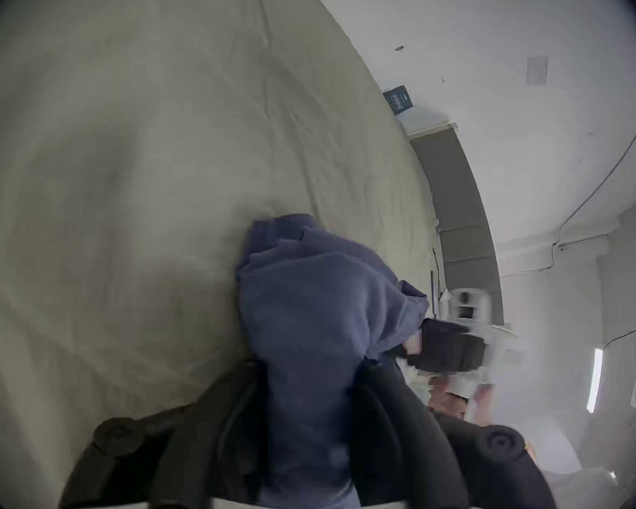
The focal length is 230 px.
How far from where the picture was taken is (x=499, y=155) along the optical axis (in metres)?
1.335

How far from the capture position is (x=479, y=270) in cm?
88.5

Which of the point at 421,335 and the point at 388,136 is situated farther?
the point at 388,136

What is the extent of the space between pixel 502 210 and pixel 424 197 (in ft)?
3.613

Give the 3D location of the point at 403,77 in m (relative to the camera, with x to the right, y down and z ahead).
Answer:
(0.434, -0.889, 0.862)

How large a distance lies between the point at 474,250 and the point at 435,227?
0.223 metres

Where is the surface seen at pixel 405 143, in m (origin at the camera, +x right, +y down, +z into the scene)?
(0.376, -0.476, 0.859)

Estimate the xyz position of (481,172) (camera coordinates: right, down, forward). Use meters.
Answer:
(1.382, -0.694, 1.523)

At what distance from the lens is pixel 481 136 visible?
1.189 meters

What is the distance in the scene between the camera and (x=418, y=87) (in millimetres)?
916

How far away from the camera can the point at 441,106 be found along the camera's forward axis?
3.318ft

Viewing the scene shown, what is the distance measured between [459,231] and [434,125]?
71.5 centimetres

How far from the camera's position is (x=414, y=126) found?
46.97 inches

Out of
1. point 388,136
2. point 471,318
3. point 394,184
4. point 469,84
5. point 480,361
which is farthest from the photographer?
point 469,84

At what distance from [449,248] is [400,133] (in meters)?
0.578

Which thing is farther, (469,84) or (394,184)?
(469,84)

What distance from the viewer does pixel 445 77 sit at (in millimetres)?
814

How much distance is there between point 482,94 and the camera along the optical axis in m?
0.861

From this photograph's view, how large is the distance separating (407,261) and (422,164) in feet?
3.269

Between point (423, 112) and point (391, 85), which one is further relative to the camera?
point (423, 112)

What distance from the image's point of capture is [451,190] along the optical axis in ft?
3.368

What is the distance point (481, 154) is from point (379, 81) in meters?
1.072

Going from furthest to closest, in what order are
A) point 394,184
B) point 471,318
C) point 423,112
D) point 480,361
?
1. point 423,112
2. point 394,184
3. point 471,318
4. point 480,361
